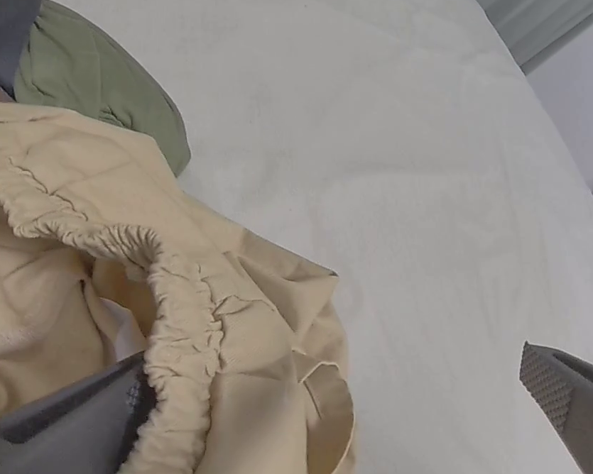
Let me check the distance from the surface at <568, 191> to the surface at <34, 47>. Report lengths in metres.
1.068 metres
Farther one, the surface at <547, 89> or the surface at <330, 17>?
the surface at <547, 89>
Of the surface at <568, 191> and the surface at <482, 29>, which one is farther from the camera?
the surface at <482, 29>
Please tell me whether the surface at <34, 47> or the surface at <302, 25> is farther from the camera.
the surface at <302, 25>
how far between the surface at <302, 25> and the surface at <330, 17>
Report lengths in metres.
0.077 metres
